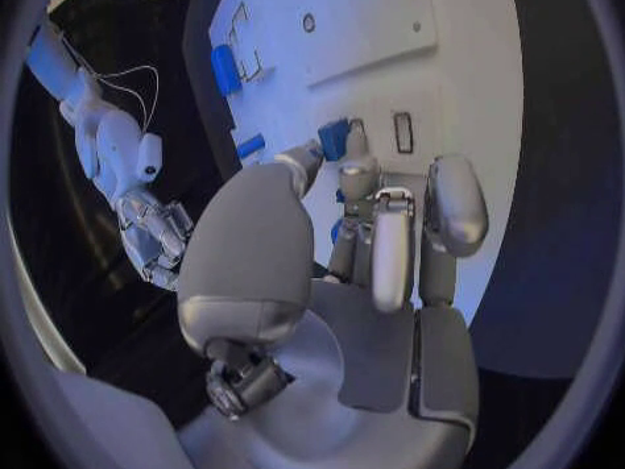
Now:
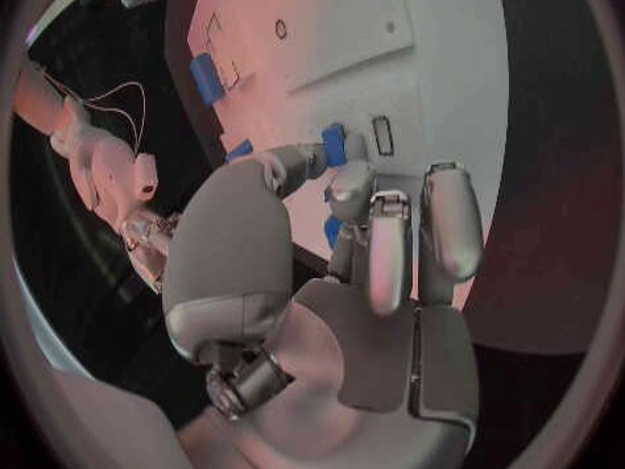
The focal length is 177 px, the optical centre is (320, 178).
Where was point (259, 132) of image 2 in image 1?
[273, 126]
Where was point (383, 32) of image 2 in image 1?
[409, 31]
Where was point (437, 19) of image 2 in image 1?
[458, 24]
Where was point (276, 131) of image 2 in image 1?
[291, 126]
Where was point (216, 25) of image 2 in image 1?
[243, 16]
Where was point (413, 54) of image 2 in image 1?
[436, 54]
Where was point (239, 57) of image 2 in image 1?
[262, 47]
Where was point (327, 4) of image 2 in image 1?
[357, 2]
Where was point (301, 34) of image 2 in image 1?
[329, 29]
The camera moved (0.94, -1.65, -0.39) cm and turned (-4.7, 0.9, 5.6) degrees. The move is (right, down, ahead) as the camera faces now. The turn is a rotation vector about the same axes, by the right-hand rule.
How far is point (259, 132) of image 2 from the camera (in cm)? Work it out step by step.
Same point in image 1: (273, 126)
Lens distortion: too large to triangulate
Depth ≈ 21.6 cm
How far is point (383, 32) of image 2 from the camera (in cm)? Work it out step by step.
Same point in image 1: (409, 31)
Lens distortion: too large to triangulate
Depth ≈ 8.3 cm
